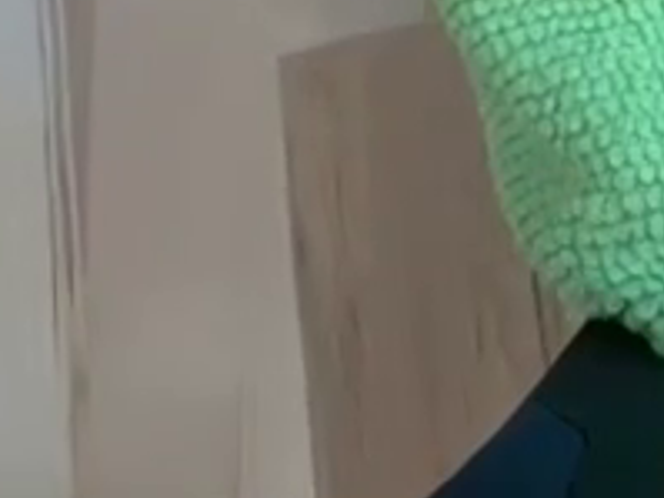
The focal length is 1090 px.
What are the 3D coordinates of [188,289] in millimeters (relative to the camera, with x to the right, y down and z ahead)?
(-19, 5, 160)

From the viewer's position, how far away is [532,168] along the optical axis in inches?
3.85

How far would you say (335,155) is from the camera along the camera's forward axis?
0.140m

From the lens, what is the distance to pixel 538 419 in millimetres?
72

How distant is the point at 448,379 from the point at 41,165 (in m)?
0.080

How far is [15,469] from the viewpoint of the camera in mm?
188

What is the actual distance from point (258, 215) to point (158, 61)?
2.8 centimetres

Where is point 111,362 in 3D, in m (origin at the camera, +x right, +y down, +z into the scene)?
(-0.030, 0.016, 0.171)

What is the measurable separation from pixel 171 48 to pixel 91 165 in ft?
0.078

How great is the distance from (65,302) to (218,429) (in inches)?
1.39

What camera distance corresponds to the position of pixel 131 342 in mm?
168

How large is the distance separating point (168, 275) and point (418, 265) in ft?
0.143

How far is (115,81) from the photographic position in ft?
0.548

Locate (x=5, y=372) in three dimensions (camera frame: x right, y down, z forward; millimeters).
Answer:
(-49, 18, 188)

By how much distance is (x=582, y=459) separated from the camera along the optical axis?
0.217 feet

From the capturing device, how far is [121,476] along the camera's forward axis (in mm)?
171

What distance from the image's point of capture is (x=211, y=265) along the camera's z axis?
156 mm
